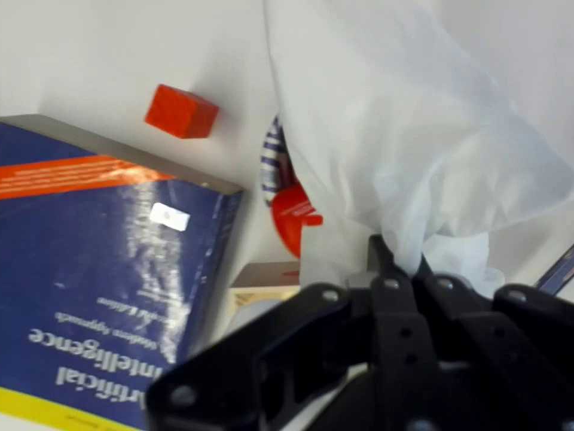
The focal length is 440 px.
Q1. Give me the difference in range between the spot at (199, 135) and the towel at (391, 120), the first being farther. Tell me briefly.
A1. Just about 7.0 in.

Q2. How much distance separates the camera from the spot at (190, 312)? Tell me briefly.
A2. About 13.6 in from the camera.

Q3. In this photo, does the spot at (226, 35) lie less than 9 in from the point the shot was taken from? Yes or no?
A3. no

Q4. I want to know how far the spot at (209, 333) is from the camera. Tell me briefly.
A4. Estimated at 15.3 in.

Q5. Can you tell how far the spot at (93, 410) is from the camera? Tell me briefly.
A5. About 14.3 in.

Q6. Where along the depth axis is the spot at (316, 131), counting from the camera? Tell me briefly.
A6. It's 6.2 in away.

Q7. How far is the spot at (1, 299) from me, looking through this camera? Tell me briefly.
A7. I'd estimate 13.8 in.

